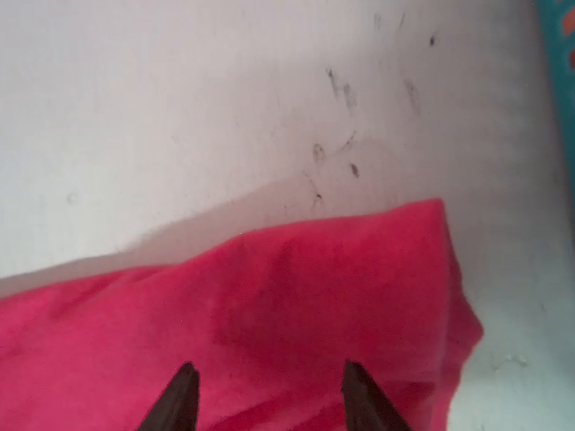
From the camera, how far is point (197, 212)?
0.390ft

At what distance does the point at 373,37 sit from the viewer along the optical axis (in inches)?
4.66

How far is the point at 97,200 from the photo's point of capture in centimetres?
12.0

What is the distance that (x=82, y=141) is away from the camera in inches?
4.77

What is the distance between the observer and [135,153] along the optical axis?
120mm

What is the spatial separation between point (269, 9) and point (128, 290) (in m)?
0.12

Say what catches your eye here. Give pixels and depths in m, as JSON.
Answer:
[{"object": "magenta t-shirt", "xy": [129, 360], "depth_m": 0.114}]

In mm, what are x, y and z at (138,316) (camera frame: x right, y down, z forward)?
(-55, 35, 113)

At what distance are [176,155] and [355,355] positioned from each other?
0.10 meters

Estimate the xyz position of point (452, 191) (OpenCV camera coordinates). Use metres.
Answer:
(0.059, -0.008, 0.116)

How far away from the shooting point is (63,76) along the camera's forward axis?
0.12 metres

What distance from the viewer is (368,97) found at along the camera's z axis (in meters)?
0.12

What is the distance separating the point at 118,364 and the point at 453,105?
154mm

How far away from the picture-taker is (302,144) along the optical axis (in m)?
0.12
